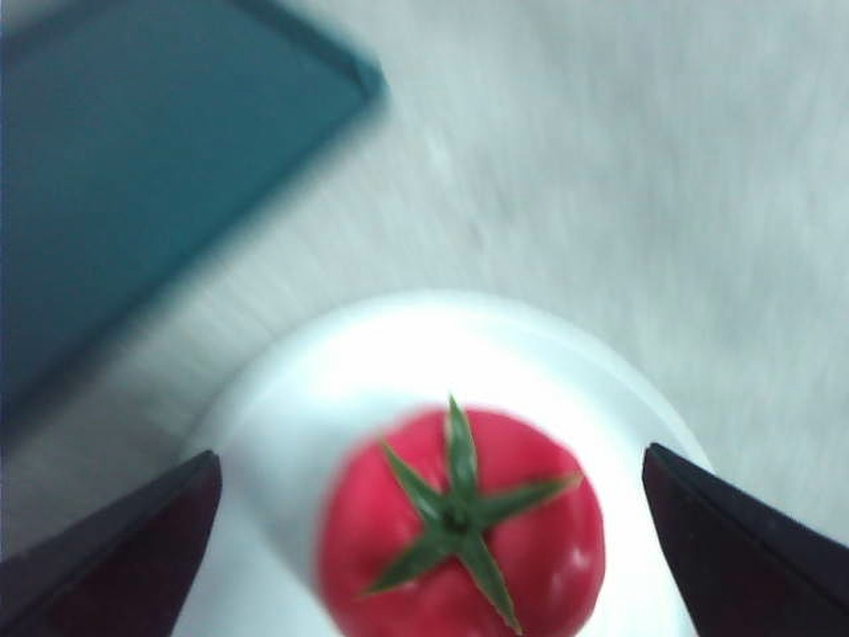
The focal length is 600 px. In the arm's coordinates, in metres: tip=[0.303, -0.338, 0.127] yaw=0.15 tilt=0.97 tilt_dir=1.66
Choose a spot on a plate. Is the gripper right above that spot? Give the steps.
Plate: pixel (381, 358)
Spot straight below the gripper: (427, 513)
Error right in the picture ≈ -0.014 m
Error up in the picture ≈ 0.074 m
Picture right, in the arm's axes = (cos(yaw), sin(yaw)) = (cos(0.15), sin(0.15)) = (0.989, 0.149)
Picture up, in the arm's axes = (-sin(yaw), cos(yaw)) = (-0.149, 0.989)
Move = error right × picture right + error up × picture up = -0.014 × (0.989, 0.149) + 0.074 × (-0.149, 0.989) = (-0.025, 0.071) m
Goal = tip + move = (0.303, -0.338) + (-0.025, 0.071) = (0.278, -0.267) m
Distance to move = √((-0.025)² + 0.071²) = 0.075 m
Lined up (within 0.02 m)? 0.075 ≥ 0.02, so no
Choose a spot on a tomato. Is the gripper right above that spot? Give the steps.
Tomato: pixel (547, 550)
Spot straight below the gripper: (427, 513)
Error right in the picture ≈ 0.029 m
Error up in the picture ≈ -0.007 m
Picture right, in the arm's axes = (cos(yaw), sin(yaw)) = (cos(0.15), sin(0.15)) = (0.989, 0.149)
Picture up, in the arm's axes = (-sin(yaw), cos(yaw)) = (-0.149, 0.989)
Move = error right × picture right + error up × picture up = 0.029 × (0.989, 0.149) + (-0.007) × (-0.149, 0.989) = (0.030, -0.003) m
Goal = tip + move = (0.303, -0.338) + (0.030, -0.003) = (0.333, -0.341) m
Distance to move = √(0.030² + (-0.003)²) = 0.030 m
Lined up (within 0.02 m)? 0.030 ≥ 0.02, so no
